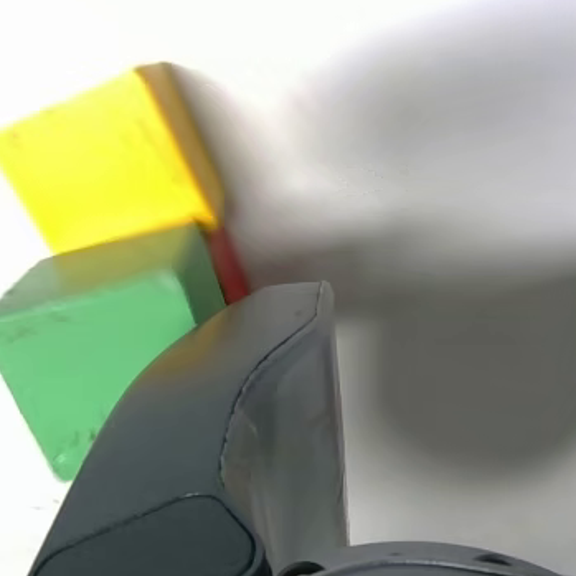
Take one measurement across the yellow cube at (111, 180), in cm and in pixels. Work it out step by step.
True span ≈ 3.2 cm
Opposite edges: (75, 97), (134, 233)
Span in pixels = √((134 − 75)² + (233 − 97)²) = 148 px
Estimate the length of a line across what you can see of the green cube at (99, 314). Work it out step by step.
True span ≈ 5.4 cm
Opposite edges: (19, 408), (176, 227)
Span in pixels = √((176 − 19)² + (408 − 227)²) = 240 px
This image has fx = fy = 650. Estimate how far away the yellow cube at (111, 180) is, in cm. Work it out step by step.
Distance from the camera = focal length × true span / span in pixels = 650 × 3.2 / 148 = 14.1 cm
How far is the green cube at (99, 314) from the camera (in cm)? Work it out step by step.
Distance from the camera = focal length × true span / span in pixels = 650 × 5.4 / 240 = 14.6 cm
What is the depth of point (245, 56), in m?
0.177
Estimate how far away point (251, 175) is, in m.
0.191
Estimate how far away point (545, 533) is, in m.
0.261
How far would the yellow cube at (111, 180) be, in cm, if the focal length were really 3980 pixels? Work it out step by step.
Distance from the camera = focal length × true span / span in pixels = 3980 × 3.2 / 148 = 86.1 cm
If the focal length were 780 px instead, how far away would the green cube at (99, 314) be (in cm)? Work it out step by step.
Distance from the camera = focal length × true span / span in pixels = 780 × 5.4 / 240 = 17.6 cm
